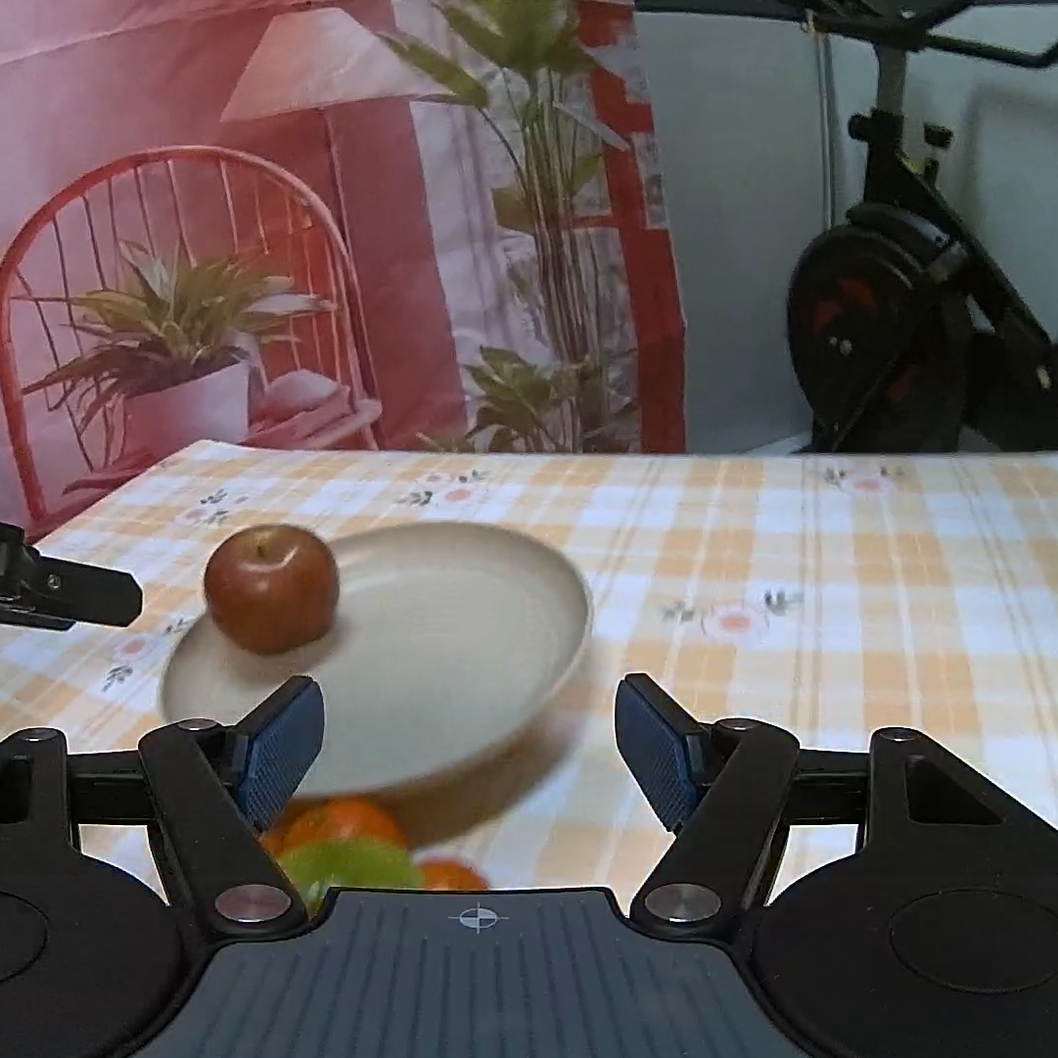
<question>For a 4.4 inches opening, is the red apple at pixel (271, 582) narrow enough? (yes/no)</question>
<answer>Yes.</answer>
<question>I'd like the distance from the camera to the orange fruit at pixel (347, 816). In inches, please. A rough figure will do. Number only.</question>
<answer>9</answer>
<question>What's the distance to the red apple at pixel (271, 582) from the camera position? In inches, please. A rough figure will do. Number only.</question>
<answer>13</answer>
